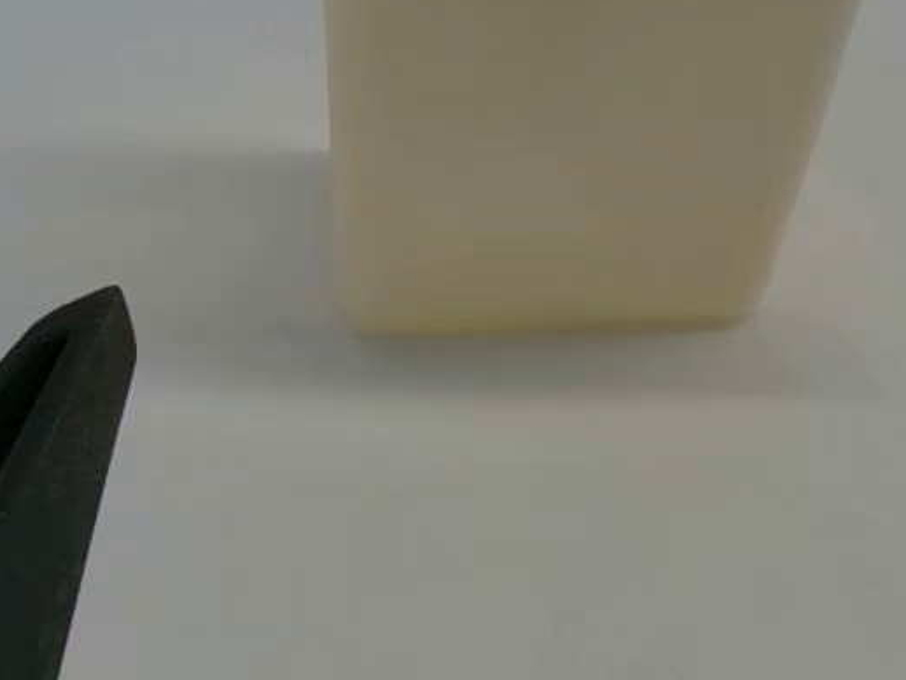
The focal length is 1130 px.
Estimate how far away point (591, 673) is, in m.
0.21
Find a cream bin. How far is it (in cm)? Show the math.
Position in the image: (577, 42)
Edges: (325, 31), (849, 31)
Apparent size = 849 - 325 = 524 px
Actual size: about 10.7 cm
Distance = focal length * actual size / apparent size = 1130 * 10.7 / 524 = 23.1 cm
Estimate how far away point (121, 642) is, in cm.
20.8
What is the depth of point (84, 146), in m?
0.34
